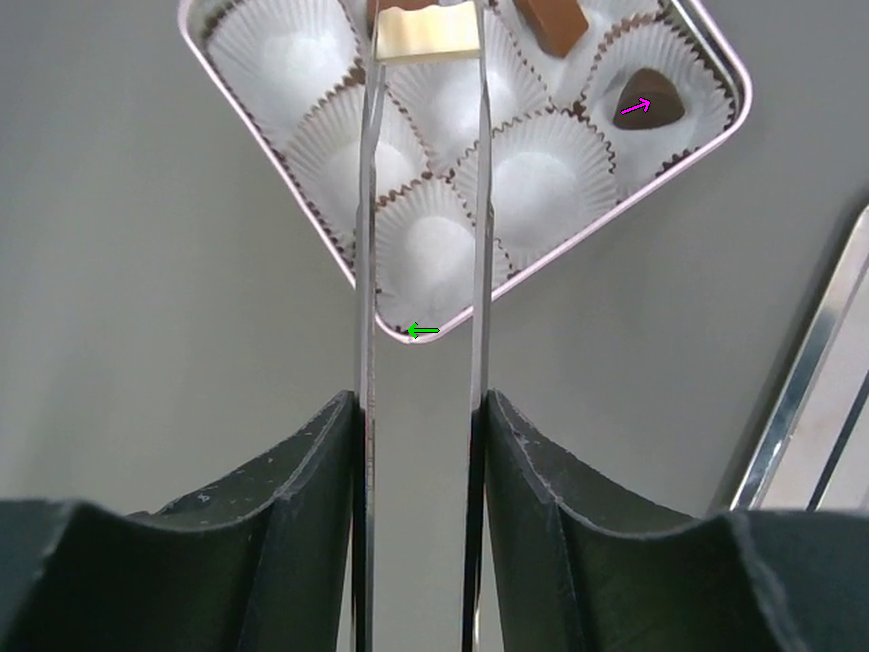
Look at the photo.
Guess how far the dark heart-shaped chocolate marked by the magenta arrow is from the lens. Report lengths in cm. 24.0
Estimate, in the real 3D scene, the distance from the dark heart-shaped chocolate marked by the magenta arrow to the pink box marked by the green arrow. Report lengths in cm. 15.0
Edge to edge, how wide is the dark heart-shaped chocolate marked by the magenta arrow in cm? 2.6
